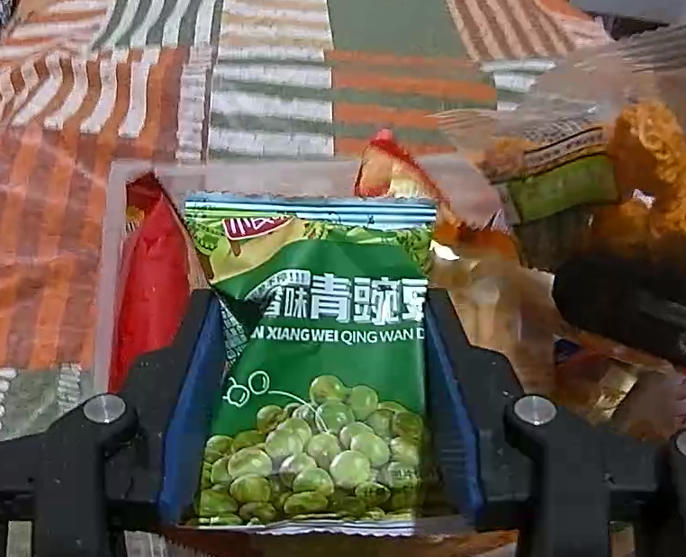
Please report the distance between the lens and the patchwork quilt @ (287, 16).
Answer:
387 mm
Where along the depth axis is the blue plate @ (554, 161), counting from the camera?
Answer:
blue plate not found
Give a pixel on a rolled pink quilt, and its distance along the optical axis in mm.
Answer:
not found
